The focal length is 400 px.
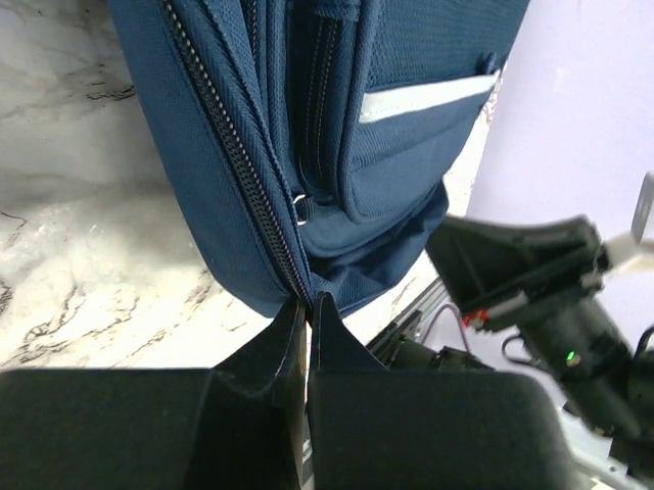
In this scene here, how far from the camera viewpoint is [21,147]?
135 mm

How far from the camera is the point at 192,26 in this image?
8.6 centimetres

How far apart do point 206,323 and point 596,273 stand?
24.1cm

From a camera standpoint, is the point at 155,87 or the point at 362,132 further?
the point at 362,132

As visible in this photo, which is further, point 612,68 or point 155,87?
point 612,68

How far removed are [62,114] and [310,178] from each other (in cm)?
9.1

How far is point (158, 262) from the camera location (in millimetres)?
199

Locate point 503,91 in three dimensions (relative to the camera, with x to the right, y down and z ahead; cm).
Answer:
(30.0, -27.5, 68.9)

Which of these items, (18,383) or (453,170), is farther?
(453,170)

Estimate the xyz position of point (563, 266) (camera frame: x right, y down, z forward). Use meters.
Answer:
(0.149, 0.011, 0.254)

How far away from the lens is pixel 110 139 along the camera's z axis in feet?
0.522

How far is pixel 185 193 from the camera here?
5.27 inches

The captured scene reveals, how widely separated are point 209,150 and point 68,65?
0.074m

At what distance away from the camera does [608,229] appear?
672 mm

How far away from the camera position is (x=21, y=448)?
1.16 inches

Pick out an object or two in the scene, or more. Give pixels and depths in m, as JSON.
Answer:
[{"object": "zip", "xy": [230, 153], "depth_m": 0.107}]

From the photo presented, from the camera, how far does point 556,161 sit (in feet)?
2.239

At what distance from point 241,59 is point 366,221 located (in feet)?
0.346
